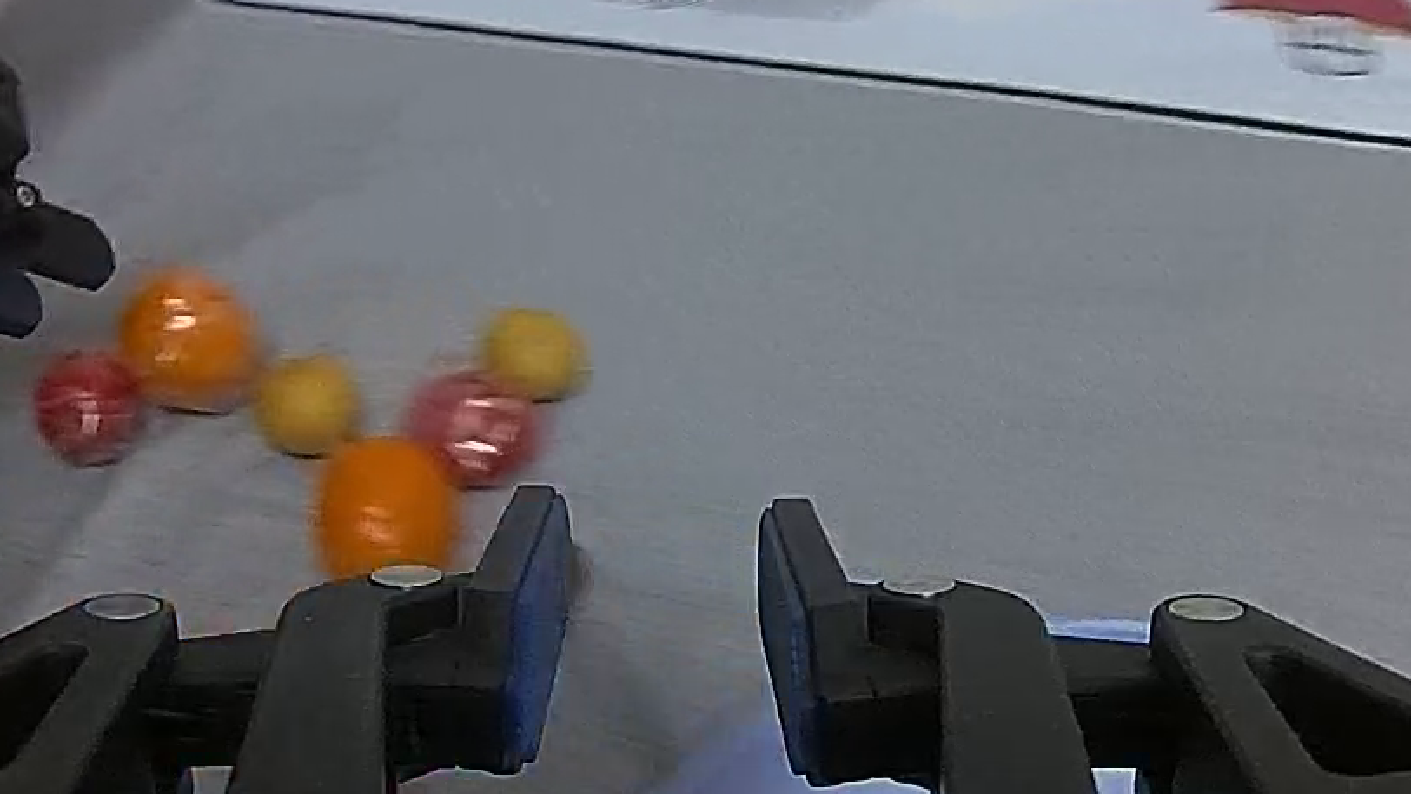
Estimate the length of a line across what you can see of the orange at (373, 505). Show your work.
Physical span ≈ 3.4 cm
Opposite edges: (314, 511), (456, 497)
Apparent span = √((456 - 314)² + (511 - 497)²) = 143 px
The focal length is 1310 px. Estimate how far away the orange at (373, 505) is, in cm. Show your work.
Depth = focal length · physical span / apparent span = 1310 · 3.4 / 143 = 31.1 cm
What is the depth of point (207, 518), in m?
0.325
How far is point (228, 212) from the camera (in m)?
0.411
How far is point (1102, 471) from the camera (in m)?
0.308
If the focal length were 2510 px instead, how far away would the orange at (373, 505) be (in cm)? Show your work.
Depth = focal length · physical span / apparent span = 2510 · 3.4 / 143 = 59.7 cm
